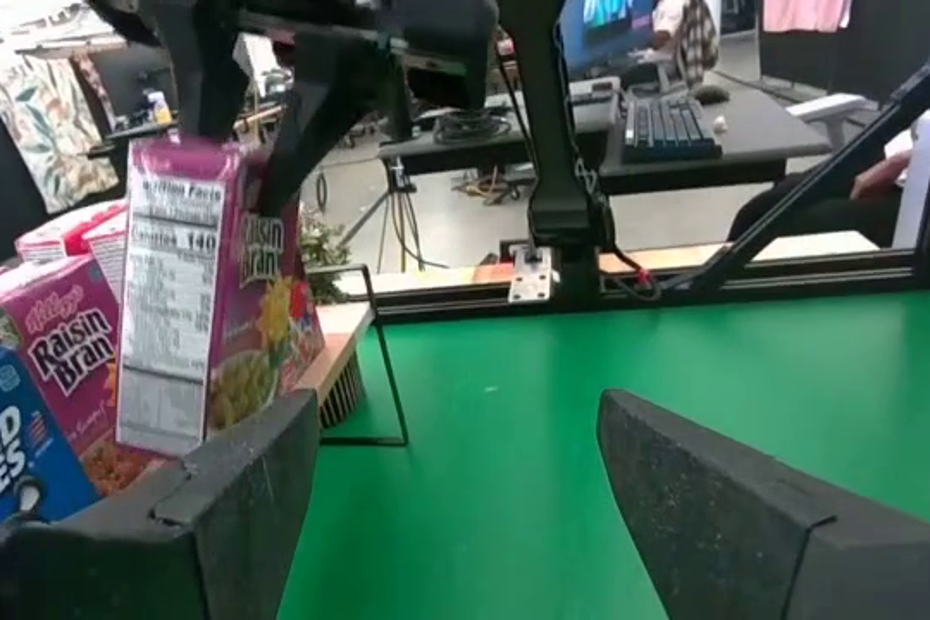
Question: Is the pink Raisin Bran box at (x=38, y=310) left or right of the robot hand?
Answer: left

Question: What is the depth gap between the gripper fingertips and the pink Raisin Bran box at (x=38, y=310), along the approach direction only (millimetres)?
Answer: approx. 133 mm

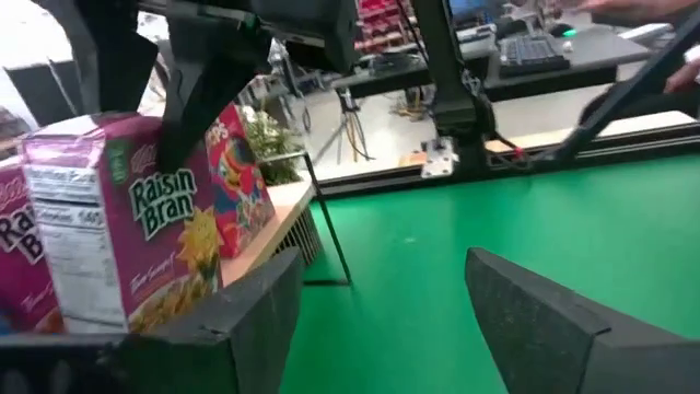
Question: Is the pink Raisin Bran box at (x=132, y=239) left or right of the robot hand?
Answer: left

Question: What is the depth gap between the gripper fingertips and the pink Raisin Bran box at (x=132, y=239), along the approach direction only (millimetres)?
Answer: approx. 51 mm

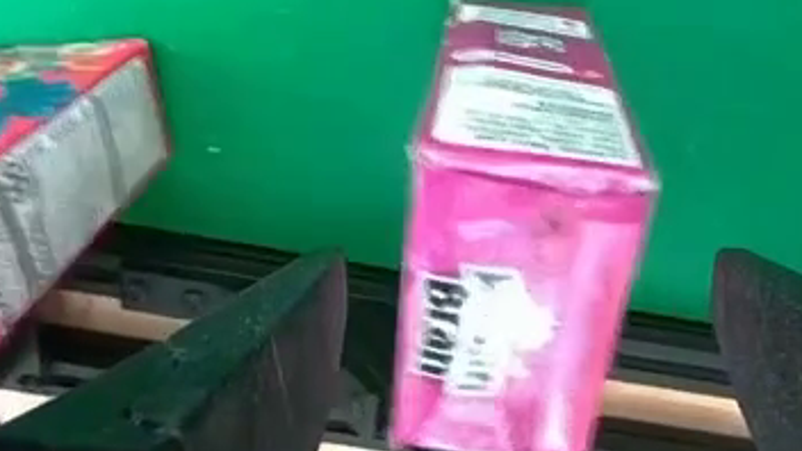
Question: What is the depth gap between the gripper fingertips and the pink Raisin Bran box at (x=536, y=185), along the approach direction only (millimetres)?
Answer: approx. 23 mm

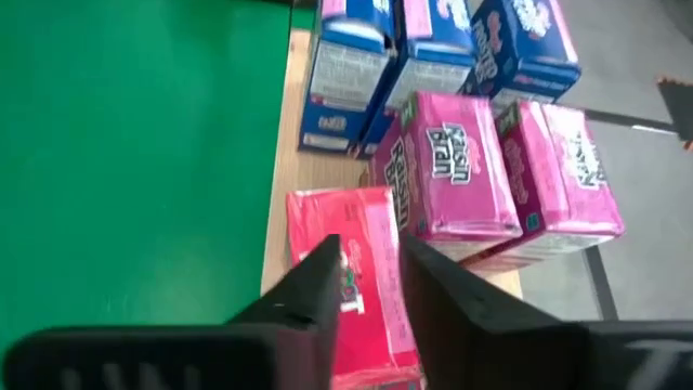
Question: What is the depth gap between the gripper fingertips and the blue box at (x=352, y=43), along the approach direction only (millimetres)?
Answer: approx. 94 mm

